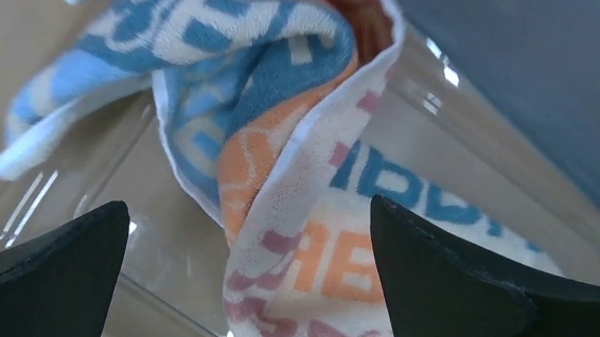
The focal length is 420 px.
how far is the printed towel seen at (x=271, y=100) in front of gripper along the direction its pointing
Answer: 0.055 meters
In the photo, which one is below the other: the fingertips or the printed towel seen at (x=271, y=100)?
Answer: the fingertips
